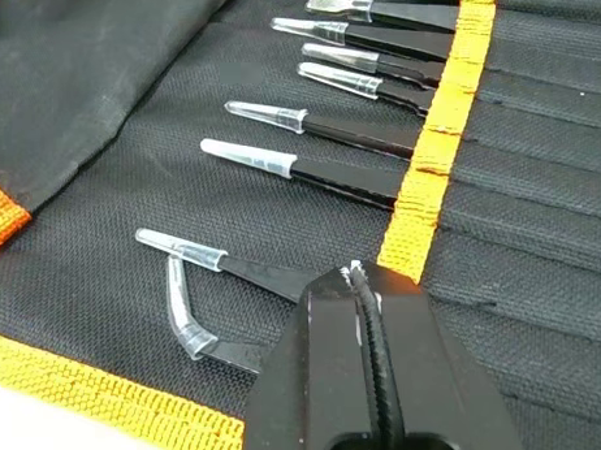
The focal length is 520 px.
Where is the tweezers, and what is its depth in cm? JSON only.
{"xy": [423, 44], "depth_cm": 14.7}
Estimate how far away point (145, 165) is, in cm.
13.1
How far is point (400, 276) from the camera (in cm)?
9.3
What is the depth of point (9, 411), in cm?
9.2
